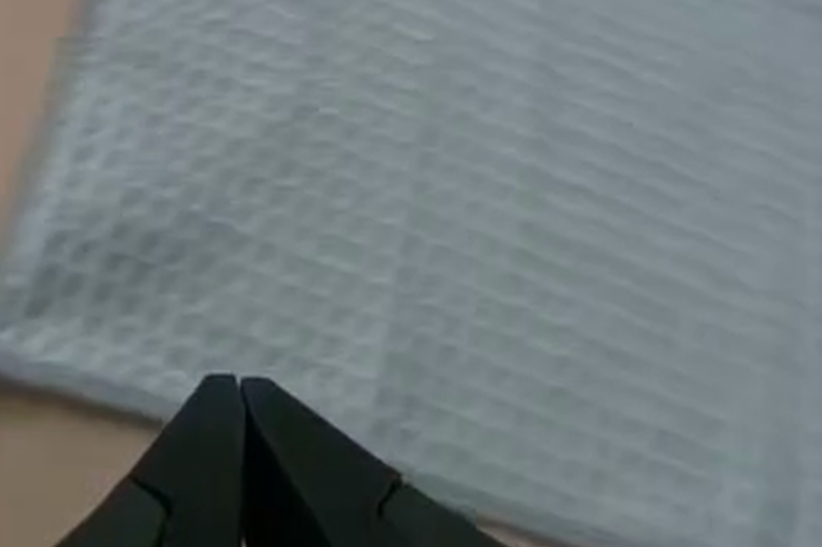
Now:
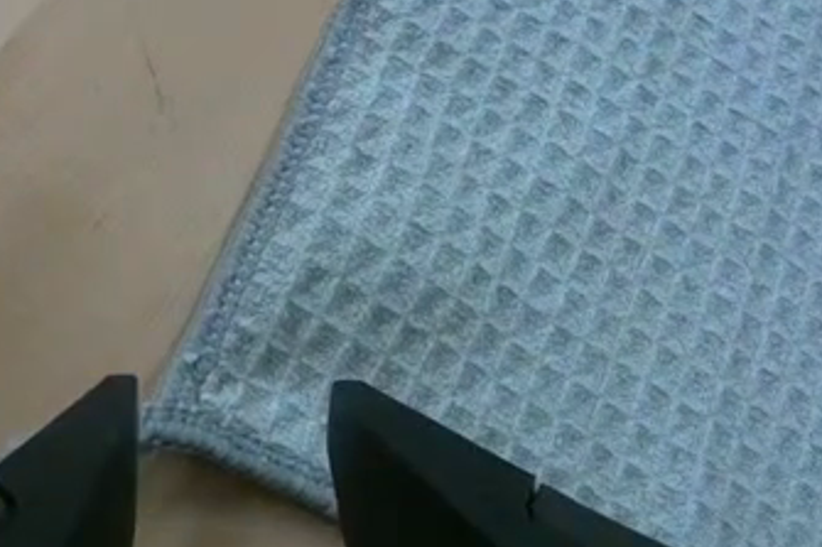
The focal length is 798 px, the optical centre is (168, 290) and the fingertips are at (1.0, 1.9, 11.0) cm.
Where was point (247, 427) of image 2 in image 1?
[25, 353]
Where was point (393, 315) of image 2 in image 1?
[126, 257]
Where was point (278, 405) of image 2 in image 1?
[47, 334]
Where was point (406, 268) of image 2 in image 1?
[131, 221]
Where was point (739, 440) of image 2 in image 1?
[419, 301]
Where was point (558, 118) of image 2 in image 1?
[243, 90]
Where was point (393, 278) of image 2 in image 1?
[122, 230]
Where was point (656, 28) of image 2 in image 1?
[317, 7]
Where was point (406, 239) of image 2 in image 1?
[128, 200]
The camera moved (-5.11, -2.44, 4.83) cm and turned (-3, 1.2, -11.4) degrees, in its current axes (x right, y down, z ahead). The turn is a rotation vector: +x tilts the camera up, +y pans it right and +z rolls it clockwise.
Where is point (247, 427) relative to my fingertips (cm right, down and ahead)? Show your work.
In image 1: (25, 353)
Lens distortion: small
Corrected for the turn = (25, 353) rotated by (3, -1.2, 11.4) degrees = (3, 280)
Parallax in x = 3 - 247 = -244 px
Pixels from centre = 3 - 168 = -165 px
Depth = (focal length * move right - pixels from centre * move ahead) / parallax = (798 * (-5.11) - (-165) * 4.83) / (-244) = (-4077.78 - (-796.95)) / (-244) = -3280.83 / (-244) = 13.4 cm
Right of the camera = (x - centre x) * depth / focal length = (247 - 168) * 13.4 / 798 = 1.3 cm
Down from the camera = (y - centre y) * depth / focal length = (427 - 290) * 13.4 / 798 = 2.3 cm
Offset = (right, down, depth) - fingertips = (1.3, 2.3, 13.4) - (1.0, 1.9, 11.0) = (0.3, 0.4, 2.4) cm
Would the fingertips close on that exact spot? no
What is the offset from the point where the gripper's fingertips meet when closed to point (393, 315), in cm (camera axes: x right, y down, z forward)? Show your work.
In image 1: (126, 257)
Lens distortion: small
Corrected for the turn = (126, 257) rotated by (3, -1.2, 11.4) degrees = (121, 206)
Parallax in x = 121 - 393 = -272 px
Pixels from centre = 121 - 168 = -47 px
Depth = (focal length * move right - pixels from centre * move ahead) / parallax = (798 * (-5.11) - (-47) * 4.83) / (-272) = (-4077.78 - (-227.01)) / (-272) = -3850.77 / (-272) = 14.2 cm
Right of the camera = (x - centre x) * depth / focal length = (393 - 168) * 14.2 / 798 = 4.0 cm
Down from the camera = (y - centre y) * depth / focal length = (315 - 290) * 14.2 / 798 = 0.4 cm
Offset = (right, down, depth) - fingertips = (4.0, 0.4, 14.2) - (1.0, 1.9, 11.0) = (3.0, -1.5, 3.2) cm
Would the fingertips close on that exact spot? no
